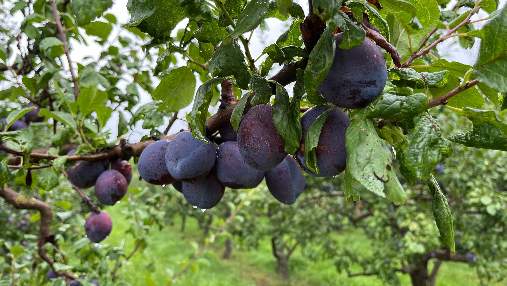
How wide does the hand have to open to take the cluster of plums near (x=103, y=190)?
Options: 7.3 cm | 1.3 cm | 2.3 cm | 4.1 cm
7.3 cm

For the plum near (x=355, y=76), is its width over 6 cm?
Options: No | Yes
No

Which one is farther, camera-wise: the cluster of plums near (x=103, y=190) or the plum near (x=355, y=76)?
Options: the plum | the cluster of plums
the cluster of plums

